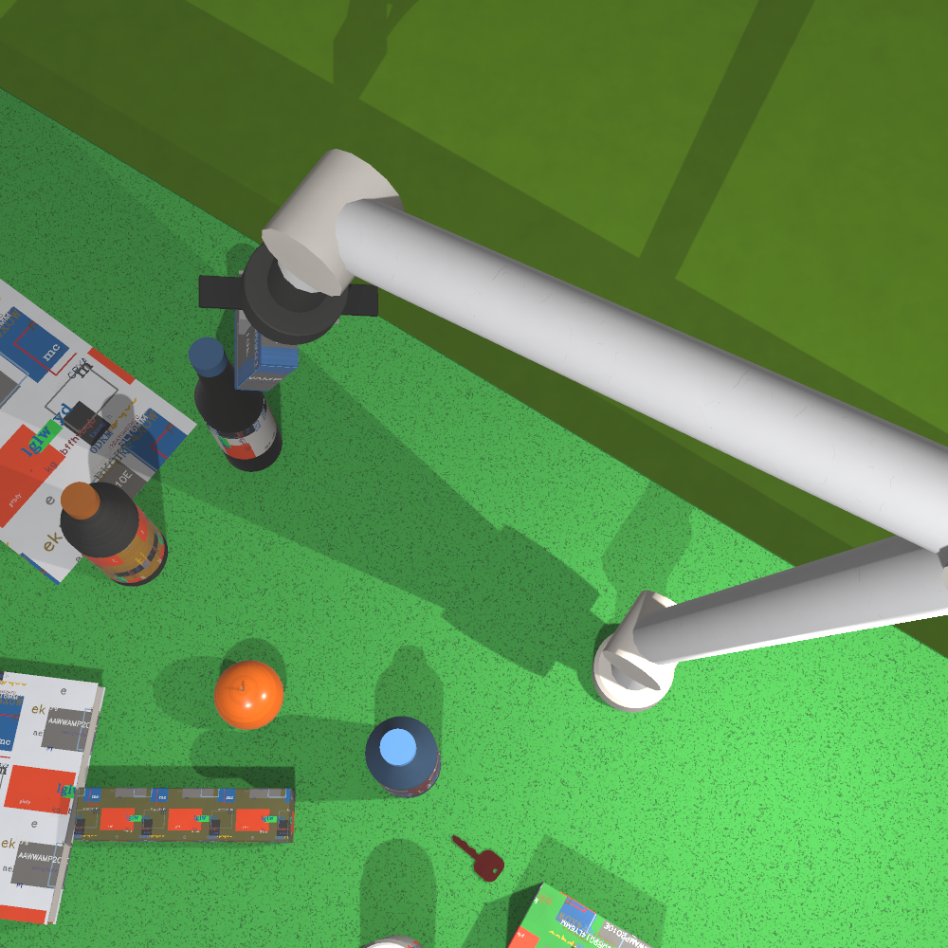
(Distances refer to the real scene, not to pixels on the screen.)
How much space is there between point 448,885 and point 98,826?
1.053 feet

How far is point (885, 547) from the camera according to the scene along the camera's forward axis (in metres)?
0.649

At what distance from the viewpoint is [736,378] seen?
0.606 metres

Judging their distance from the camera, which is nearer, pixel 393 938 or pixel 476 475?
pixel 393 938

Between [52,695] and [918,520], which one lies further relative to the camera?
[52,695]

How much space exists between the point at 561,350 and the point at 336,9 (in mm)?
2177

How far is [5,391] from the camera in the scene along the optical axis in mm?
1351

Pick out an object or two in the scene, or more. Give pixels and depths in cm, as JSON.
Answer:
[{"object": "bottle", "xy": [112, 533], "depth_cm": 115.4}]

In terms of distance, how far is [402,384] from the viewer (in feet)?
4.424

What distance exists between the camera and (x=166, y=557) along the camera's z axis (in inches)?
50.81

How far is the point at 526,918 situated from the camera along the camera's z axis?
1115 mm

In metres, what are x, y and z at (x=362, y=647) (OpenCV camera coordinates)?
(-0.107, 0.167, 1.264)

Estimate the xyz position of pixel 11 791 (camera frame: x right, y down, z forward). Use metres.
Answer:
(-0.423, 0.290, 1.200)

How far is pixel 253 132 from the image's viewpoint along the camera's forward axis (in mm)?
2538

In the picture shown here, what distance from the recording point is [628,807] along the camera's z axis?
1.215 metres

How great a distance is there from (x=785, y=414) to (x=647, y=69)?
213.4cm

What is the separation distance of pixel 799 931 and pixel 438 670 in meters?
0.403

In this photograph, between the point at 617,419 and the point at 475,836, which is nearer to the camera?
the point at 475,836
